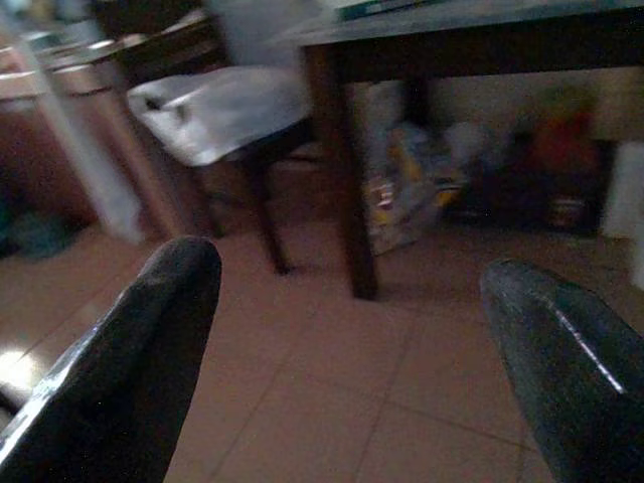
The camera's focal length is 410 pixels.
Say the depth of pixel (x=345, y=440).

Close to 87 centimeters.

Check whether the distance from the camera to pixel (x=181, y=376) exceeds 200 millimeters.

No

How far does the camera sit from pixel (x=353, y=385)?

Roughly 95 centimeters.

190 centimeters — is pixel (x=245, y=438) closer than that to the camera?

Yes

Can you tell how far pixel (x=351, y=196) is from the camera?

About 94 centimeters.

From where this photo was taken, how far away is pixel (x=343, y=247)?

Depth: 105 centimeters.

